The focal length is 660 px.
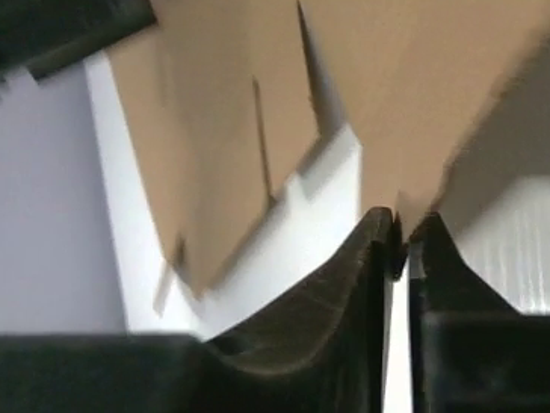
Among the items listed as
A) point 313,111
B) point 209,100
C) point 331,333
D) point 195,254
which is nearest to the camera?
point 331,333

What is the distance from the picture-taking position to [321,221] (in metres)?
0.270

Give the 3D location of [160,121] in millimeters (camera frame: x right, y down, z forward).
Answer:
(-73, -57, 459)

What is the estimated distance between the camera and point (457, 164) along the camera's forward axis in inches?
7.02

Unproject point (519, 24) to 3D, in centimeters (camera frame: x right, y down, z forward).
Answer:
(5.8, -4.3, 14.6)

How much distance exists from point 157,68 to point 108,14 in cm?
11.3

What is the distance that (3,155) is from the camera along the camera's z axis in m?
0.696

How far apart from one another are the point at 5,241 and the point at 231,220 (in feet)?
1.375

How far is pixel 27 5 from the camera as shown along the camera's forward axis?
317 millimetres

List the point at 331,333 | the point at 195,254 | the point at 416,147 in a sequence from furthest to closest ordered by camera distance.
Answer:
the point at 195,254 > the point at 416,147 > the point at 331,333

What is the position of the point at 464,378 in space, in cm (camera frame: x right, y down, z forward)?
(0.9, 0.8, 3.1)

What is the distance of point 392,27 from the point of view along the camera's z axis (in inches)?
7.68

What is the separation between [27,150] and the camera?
0.704m

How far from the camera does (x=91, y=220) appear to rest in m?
0.733

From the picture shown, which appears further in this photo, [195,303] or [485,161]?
[195,303]

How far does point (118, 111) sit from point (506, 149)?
47.8 centimetres

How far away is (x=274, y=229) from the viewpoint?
1.043ft

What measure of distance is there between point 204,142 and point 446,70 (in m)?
0.224

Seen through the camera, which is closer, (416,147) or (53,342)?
(53,342)

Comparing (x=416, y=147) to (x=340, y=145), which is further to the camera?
(x=340, y=145)

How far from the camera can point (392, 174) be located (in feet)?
0.686

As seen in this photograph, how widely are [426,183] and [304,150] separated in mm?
81

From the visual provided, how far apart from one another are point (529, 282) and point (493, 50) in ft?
0.197
